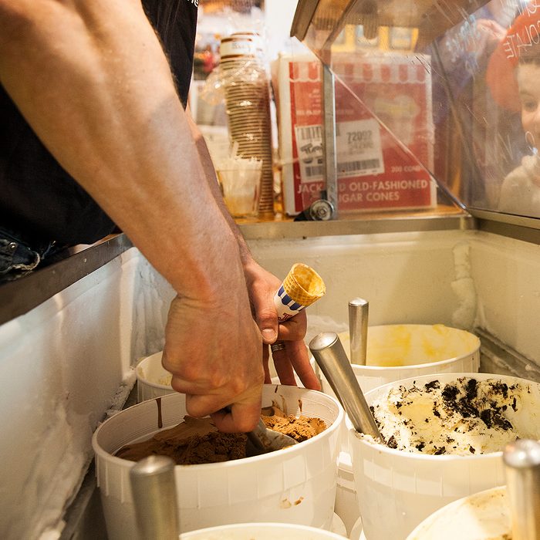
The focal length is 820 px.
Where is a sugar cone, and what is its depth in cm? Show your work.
Position in the image: (304, 285)
Edges: (290, 269), (317, 299)
Size in the image = sqrt((317 - 290)^2 + (299 - 269)^2) = 40 px
True size: about 4.7 cm
Depth = focal length * true size / size in the image = 820 * 4.7 / 40 = 96.3 cm
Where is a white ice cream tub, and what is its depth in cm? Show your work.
Position in the image: (231, 480)
Edges: (97, 473), (335, 466)
Size in the image = sqrt((335 - 97)^2 + (473 - 466)^2) = 238 px
True size: about 23.3 cm
Depth = focal length * true size / size in the image = 820 * 23.3 / 238 = 80.3 cm
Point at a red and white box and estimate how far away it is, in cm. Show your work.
Position in the image: (361, 132)
Edges: (278, 76), (435, 183)
Size in the image = sqrt((435 - 278)^2 + (183 - 76)^2) = 190 px
True size: about 35.3 cm
Depth = focal length * true size / size in the image = 820 * 35.3 / 190 = 152.3 cm
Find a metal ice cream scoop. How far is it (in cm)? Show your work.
Position in the image: (343, 381)
Edges: (318, 334), (376, 439)
Size in the image = sqrt((376 - 318)^2 + (439 - 334)^2) = 120 px
True size: about 11.7 cm
Depth = focal length * true size / size in the image = 820 * 11.7 / 120 = 80.0 cm
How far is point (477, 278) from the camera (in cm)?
136.2
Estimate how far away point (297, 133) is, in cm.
152.8
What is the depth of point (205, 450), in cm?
85.5
